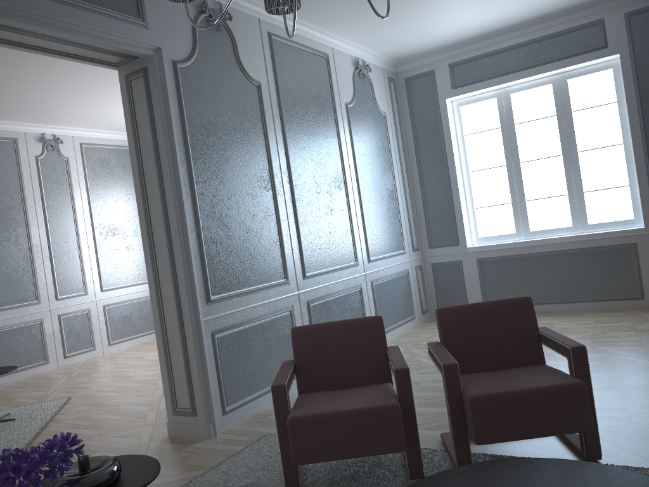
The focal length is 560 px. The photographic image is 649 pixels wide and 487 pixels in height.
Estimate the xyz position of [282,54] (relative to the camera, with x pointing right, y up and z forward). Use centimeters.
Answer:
(-31, 136, 426)

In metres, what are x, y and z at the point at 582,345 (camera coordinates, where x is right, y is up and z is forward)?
(1.02, -0.44, 2.22)

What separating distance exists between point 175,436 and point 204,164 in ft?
5.31

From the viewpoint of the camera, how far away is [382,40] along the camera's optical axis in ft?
17.1

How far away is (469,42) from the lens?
5563 millimetres

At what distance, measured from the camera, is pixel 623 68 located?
16.2 feet

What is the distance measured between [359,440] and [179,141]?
197cm

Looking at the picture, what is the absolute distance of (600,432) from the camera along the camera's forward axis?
8.22 feet

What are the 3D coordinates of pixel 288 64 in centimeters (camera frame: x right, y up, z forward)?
(-28, 129, 430)

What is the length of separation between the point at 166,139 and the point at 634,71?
4.06 m

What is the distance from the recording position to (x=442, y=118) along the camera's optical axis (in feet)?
19.1

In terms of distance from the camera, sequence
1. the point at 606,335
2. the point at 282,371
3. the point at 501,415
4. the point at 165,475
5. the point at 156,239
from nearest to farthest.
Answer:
1. the point at 501,415
2. the point at 282,371
3. the point at 165,475
4. the point at 156,239
5. the point at 606,335

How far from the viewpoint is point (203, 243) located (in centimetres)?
329

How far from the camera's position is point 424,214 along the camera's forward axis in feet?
19.7

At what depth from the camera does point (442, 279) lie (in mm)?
5956

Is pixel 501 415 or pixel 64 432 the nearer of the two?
pixel 501 415

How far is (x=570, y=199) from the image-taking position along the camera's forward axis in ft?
17.7

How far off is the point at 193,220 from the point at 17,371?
153 inches

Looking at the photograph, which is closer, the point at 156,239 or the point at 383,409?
the point at 383,409

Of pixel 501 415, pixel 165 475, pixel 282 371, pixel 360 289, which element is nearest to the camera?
pixel 501 415

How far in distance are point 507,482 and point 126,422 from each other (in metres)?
2.82

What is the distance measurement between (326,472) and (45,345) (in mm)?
4806

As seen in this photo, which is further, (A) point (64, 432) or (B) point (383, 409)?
(A) point (64, 432)
